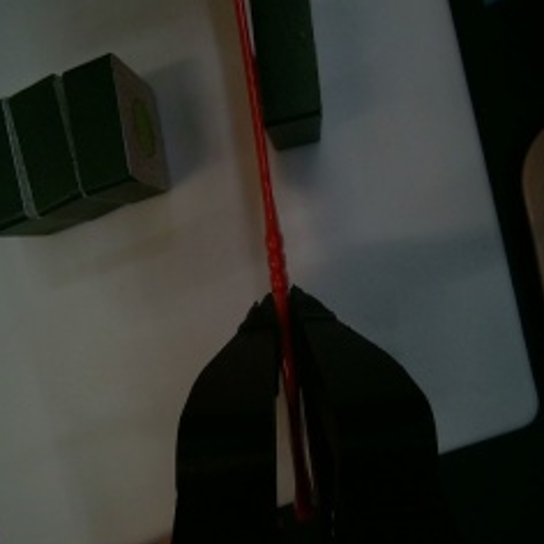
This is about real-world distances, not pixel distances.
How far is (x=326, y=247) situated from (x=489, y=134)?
0.080m

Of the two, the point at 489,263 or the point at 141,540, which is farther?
the point at 141,540

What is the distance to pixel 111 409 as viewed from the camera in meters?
0.181

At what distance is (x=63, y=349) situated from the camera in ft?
0.596

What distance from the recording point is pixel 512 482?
0.165 m

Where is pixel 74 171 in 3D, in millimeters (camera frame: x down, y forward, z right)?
(-28, 135, -74)

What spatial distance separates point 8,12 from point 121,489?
0.186 meters

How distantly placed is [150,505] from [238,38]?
6.96 inches

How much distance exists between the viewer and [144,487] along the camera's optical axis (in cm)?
18.2

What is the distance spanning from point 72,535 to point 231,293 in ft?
0.429

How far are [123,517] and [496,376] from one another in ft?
0.621

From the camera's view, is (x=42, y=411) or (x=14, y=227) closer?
(x=14, y=227)

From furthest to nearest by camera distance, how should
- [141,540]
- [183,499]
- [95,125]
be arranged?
[141,540] > [95,125] > [183,499]

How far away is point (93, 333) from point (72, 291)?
19 millimetres

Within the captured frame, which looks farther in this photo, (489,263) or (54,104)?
(489,263)

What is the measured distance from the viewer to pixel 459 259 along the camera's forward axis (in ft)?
0.525

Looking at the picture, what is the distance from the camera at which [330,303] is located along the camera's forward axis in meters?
0.167

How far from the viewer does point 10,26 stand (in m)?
0.174

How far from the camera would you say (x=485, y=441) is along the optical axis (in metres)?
0.165

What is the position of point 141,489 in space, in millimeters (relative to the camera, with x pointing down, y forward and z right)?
(83, 182, -67)

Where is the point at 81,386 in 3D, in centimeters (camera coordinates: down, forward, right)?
(4.4, 18.2, -9.7)

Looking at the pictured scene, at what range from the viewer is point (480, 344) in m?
0.161

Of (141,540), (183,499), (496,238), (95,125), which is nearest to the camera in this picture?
(183,499)
